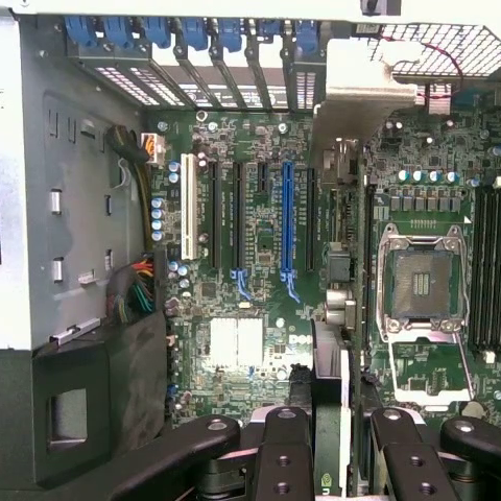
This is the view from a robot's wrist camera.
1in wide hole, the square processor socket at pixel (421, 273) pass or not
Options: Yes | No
No
